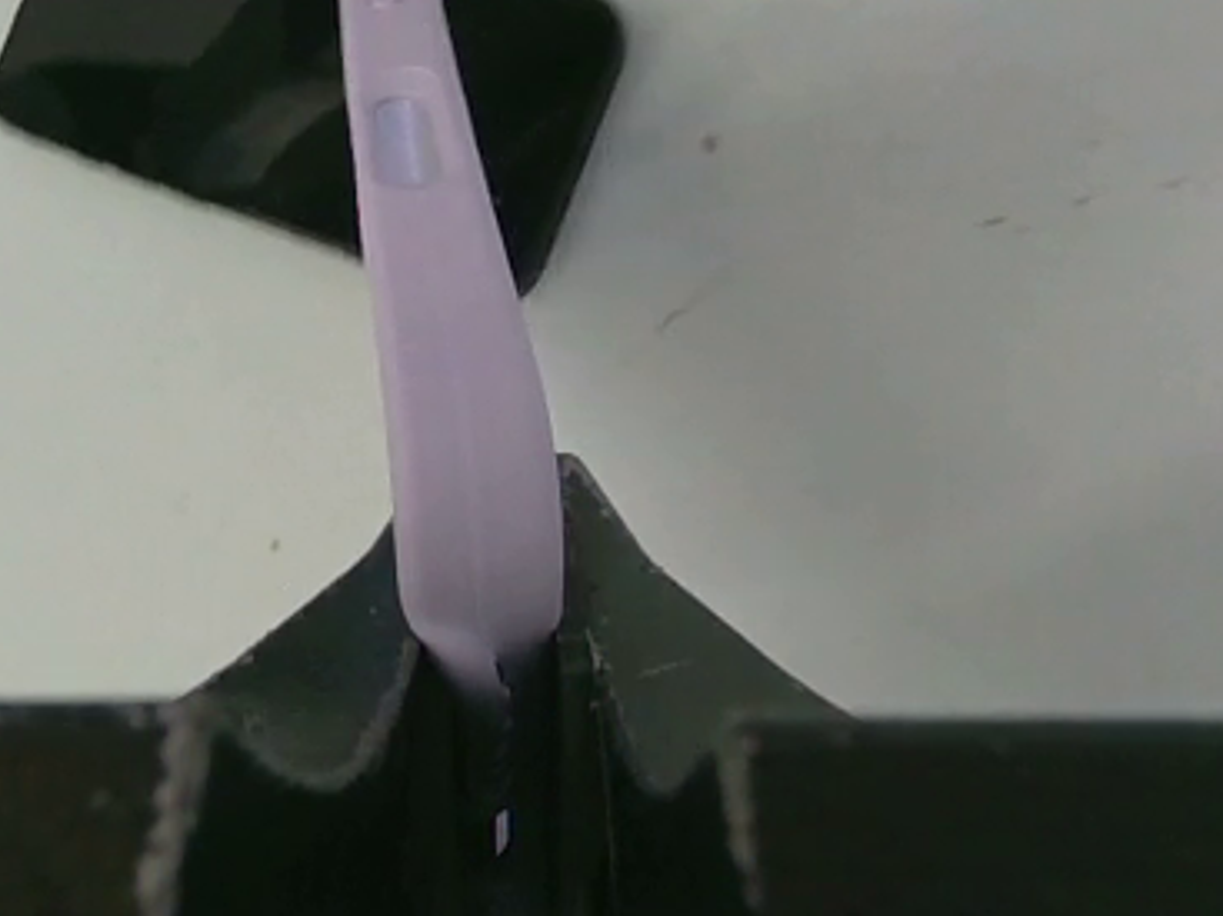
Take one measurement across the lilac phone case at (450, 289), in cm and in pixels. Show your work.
Real span ≈ 1.2 cm
Edge pixels: (374, 298), (513, 283)
Span in pixels = √((513 − 374)² + (298 − 283)²) = 140 px
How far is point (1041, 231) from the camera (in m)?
0.24
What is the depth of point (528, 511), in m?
0.09
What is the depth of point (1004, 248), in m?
0.25
